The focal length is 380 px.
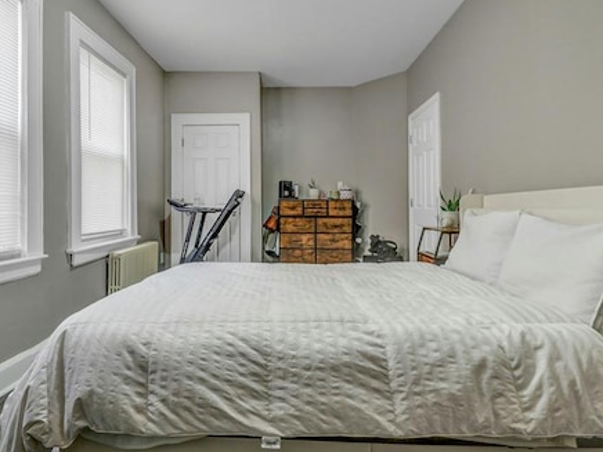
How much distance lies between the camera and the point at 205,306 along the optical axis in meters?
1.33

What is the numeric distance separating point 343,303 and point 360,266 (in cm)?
104

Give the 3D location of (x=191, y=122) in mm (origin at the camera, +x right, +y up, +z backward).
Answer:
(-1321, 1238, -4430)

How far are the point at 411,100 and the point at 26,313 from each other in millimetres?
4220

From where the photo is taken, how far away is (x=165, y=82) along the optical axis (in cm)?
442

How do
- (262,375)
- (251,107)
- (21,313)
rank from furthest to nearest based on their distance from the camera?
(251,107) → (21,313) → (262,375)

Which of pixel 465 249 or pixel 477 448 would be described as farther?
pixel 465 249

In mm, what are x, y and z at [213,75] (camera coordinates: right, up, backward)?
(-1053, 1791, -4418)

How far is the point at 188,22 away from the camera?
3257mm

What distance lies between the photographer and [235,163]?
4483 millimetres

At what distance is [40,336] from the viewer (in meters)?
2.27

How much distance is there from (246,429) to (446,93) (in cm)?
333

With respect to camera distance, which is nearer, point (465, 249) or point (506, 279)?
point (506, 279)

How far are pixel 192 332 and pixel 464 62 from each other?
118 inches

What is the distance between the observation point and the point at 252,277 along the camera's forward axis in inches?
78.7

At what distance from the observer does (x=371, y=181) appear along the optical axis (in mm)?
5031

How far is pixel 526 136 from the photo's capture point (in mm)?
2340

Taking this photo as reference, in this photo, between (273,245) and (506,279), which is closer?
(506,279)

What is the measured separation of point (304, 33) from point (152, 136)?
196 cm

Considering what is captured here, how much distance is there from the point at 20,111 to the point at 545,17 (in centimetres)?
297

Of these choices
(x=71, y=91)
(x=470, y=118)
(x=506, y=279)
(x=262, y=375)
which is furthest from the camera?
(x=470, y=118)

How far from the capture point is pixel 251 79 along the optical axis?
4439 millimetres

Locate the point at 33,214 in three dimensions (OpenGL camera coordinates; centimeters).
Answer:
(-158, 7, -216)
